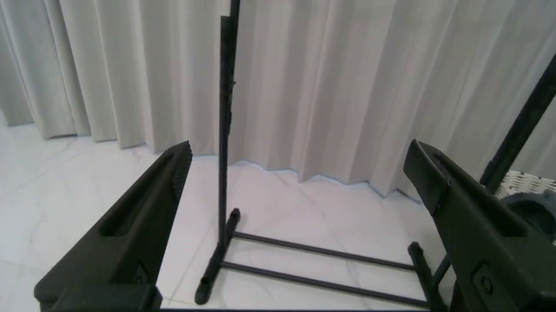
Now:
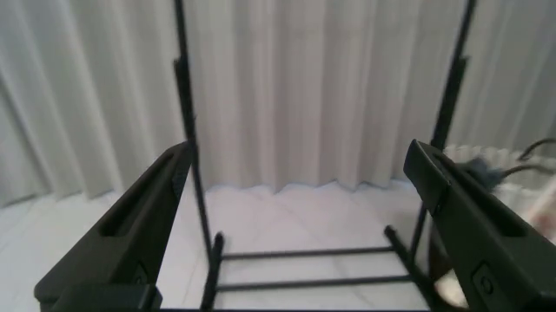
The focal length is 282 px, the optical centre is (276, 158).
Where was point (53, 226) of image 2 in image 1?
[84, 167]
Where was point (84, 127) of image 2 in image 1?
[128, 78]
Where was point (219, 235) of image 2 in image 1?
[235, 212]
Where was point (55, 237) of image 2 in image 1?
[84, 177]
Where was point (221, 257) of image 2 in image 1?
[233, 235]
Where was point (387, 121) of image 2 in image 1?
[439, 130]
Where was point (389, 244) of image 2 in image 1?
[412, 263]
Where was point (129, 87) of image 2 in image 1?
[176, 45]
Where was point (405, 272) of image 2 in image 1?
[423, 297]
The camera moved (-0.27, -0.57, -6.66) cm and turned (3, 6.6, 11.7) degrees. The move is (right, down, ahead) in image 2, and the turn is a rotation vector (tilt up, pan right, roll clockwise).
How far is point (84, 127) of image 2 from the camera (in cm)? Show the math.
Same point in image 1: (128, 78)
Lens distortion: small
With the camera's turn undone = (128, 78) rotated by (-3, -6.6, -11.7) degrees = (73, 125)
Parallax in x = 73 - 84 = -11 px
Pixels from centre = 73 - 276 = -203 px
Depth = (focal length * move right - pixels from centre * move ahead) / parallax = (282 * (-0.27) - (-203) * (-6.66)) / (-11) = (-76.14 - 1351.98) / (-11) = -1428.12 / (-11) = 129.8 cm
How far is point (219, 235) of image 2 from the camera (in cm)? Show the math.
Same point in image 1: (235, 212)
Lens distortion: small
With the camera's turn undone = (235, 212) rotated by (-3, -6.6, -11.7) degrees = (215, 240)
Parallax in y = 240 - 235 = 5 px, too small to triangulate
Depth by eye: about 114.8 cm
